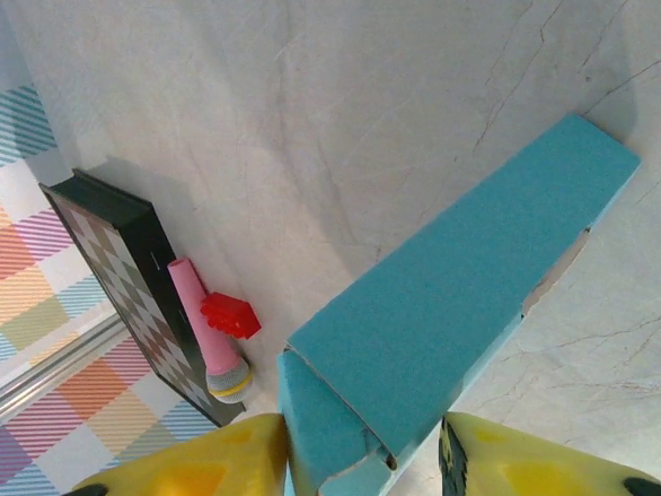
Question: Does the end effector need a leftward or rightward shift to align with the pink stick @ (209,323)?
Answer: Left.

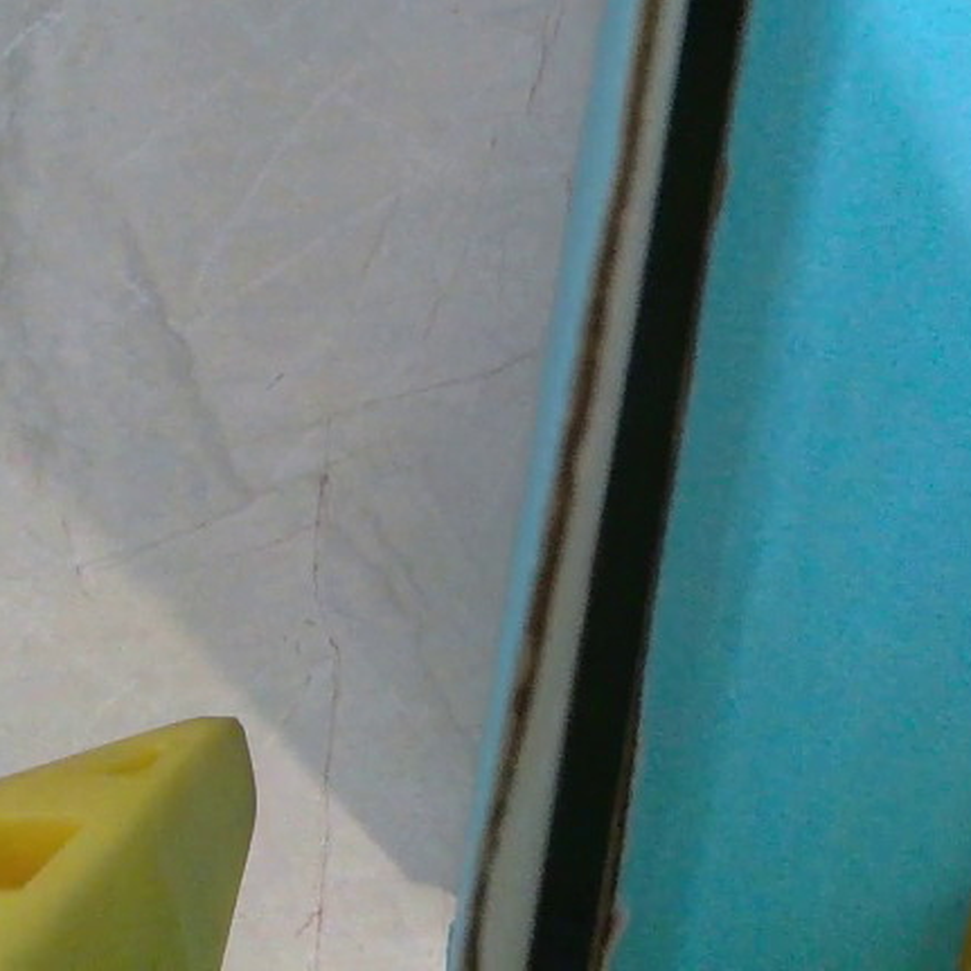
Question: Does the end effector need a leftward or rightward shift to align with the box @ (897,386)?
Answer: Right.

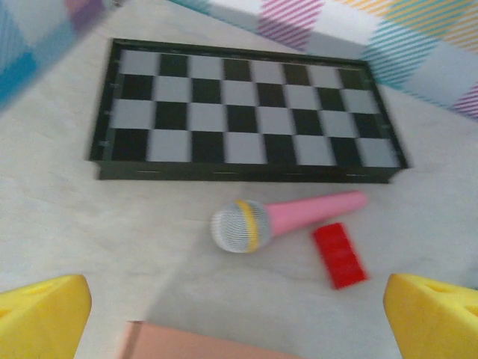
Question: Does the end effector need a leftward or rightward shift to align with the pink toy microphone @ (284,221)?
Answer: Right.

